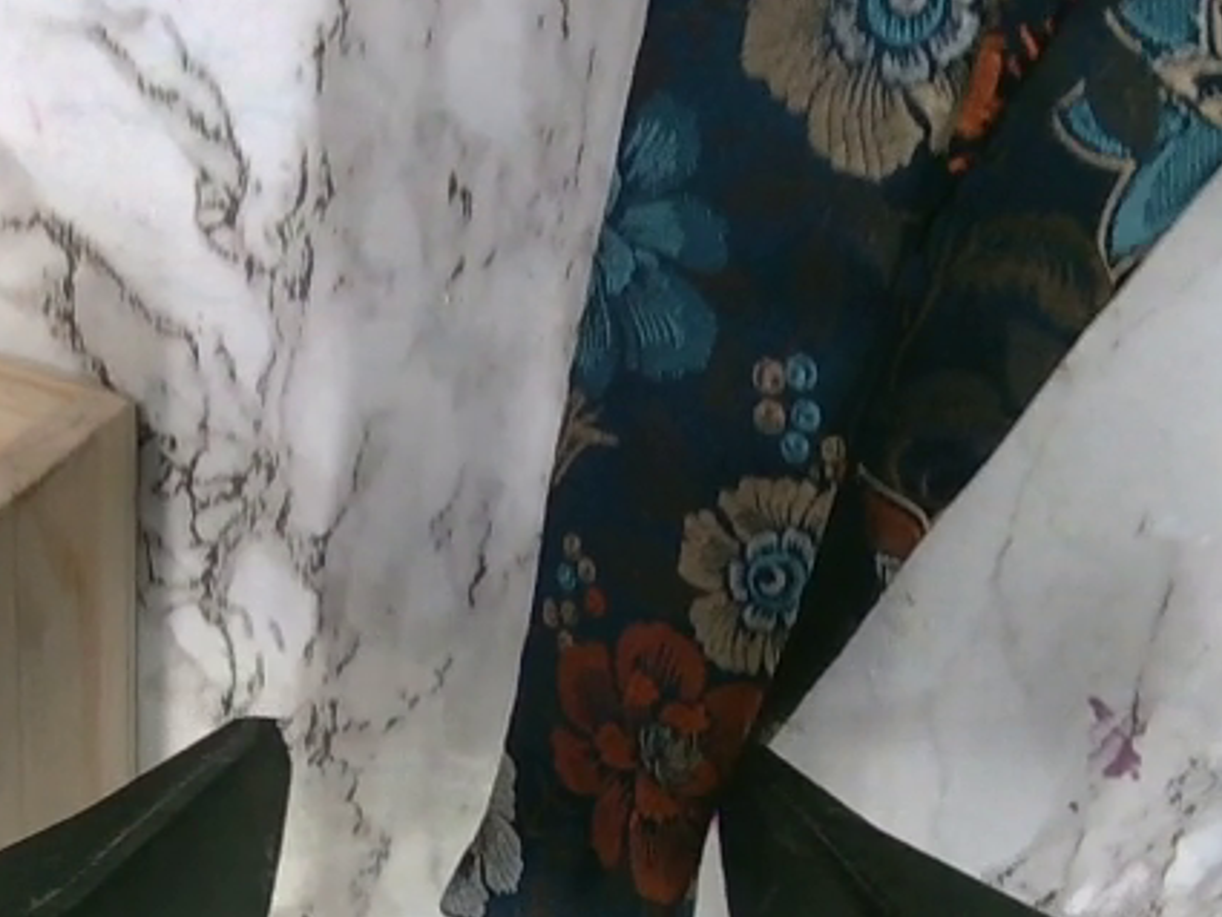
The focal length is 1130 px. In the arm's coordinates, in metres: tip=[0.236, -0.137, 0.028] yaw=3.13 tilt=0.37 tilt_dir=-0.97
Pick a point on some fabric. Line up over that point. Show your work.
Fabric: at (907, 150)
Spot straight below the gripper: (479, 767)
Error right in the picture ≈ 0.041 m
Error up in the picture ≈ 0.078 m
Picture right, in the arm's axes = (cos(yaw), sin(yaw)) = (cos(3.13), sin(3.13)) = (-1.000, 0.012)
Picture up, in the arm's axes = (-sin(yaw), cos(yaw)) = (-0.012, -1.000)
Move = error right × picture right + error up × picture up = 0.041 × (-1.000, 0.012) + 0.078 × (-0.012, -1.000) = (-0.042, -0.078) m
Target = tip + move = (0.236, -0.137) + (-0.042, -0.078) = (0.194, -0.215) m
Length of the move = √((-0.042)² + (-0.078)²) = 0.089 m
Lined up before the move (within 0.02 m)? 0.089 ≥ 0.02, so no
